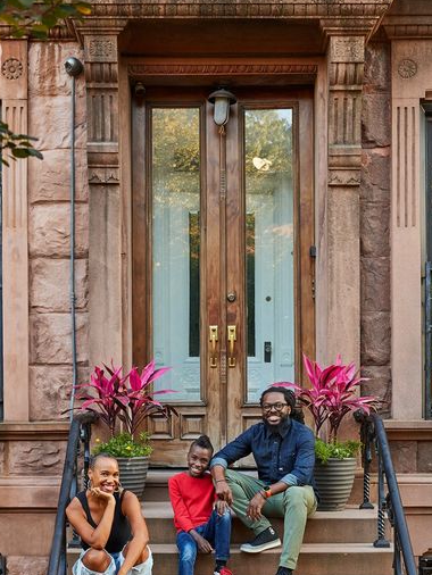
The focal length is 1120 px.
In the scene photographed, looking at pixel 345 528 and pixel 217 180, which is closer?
pixel 345 528

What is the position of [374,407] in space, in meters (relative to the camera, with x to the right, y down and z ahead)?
(1.17, 0.89, 8.31)

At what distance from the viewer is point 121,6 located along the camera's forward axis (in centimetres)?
825

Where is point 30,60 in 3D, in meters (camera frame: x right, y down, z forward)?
(-1.47, -1.80, 8.92)

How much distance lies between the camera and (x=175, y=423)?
9169 millimetres

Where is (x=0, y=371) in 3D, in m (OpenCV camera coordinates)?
(-1.72, 0.67, 8.94)

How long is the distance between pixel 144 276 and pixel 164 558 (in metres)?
2.54

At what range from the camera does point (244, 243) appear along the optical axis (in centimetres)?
931

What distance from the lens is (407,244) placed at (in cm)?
883

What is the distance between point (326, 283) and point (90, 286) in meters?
1.81

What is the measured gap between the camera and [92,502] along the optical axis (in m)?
7.10

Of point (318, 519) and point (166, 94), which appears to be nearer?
point (318, 519)

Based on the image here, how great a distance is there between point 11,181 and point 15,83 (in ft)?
2.54

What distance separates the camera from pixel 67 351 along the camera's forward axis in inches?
347

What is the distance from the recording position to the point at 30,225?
8.87 meters

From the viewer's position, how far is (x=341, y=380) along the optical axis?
26.9ft

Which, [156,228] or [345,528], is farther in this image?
[156,228]

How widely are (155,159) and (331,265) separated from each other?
1844 millimetres

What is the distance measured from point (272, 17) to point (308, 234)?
6.04ft

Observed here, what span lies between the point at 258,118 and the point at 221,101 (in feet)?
1.38

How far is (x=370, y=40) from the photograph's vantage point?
8.92m
